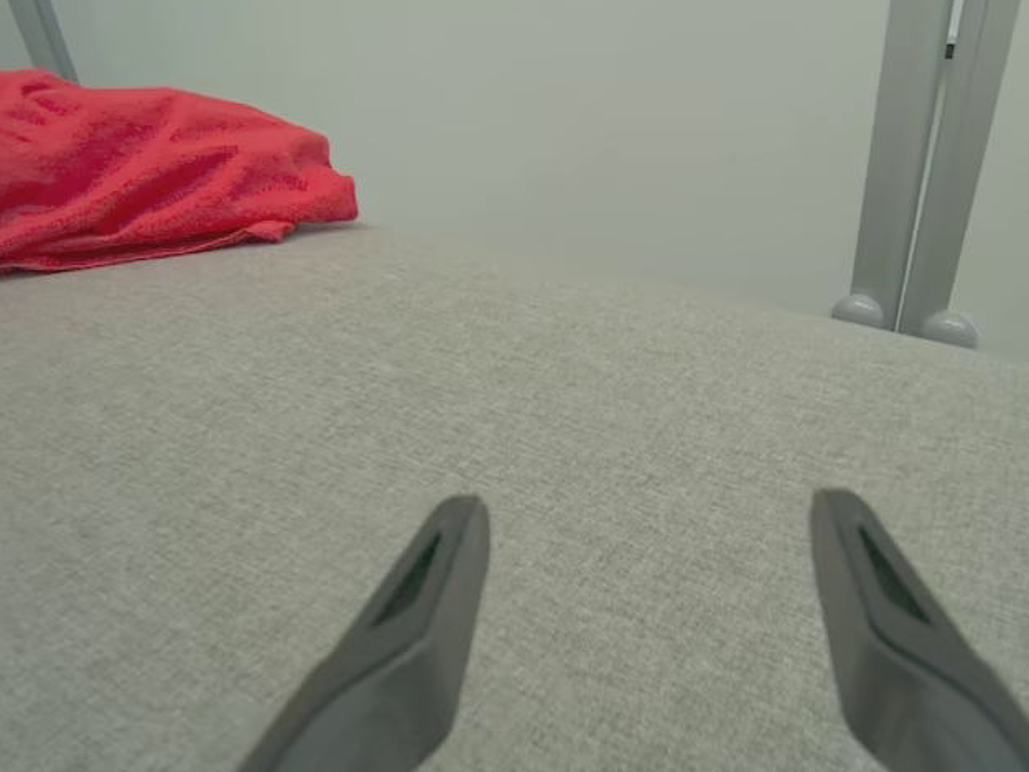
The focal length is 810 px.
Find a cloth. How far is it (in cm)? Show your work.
Position in the image: (5, 168)
Opposite edges: (30, 69), (55, 268)
Size in pixels = sqrt((55 - 30)^2 + (268 - 69)^2) = 201 px
Physical size ≈ 9.1 cm
Depth = focal length * physical size / size in pixels = 810 * 9.1 / 201 = 36.7 cm
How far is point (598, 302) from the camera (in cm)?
32.6
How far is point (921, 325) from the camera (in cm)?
59.7
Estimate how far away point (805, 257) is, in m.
0.616
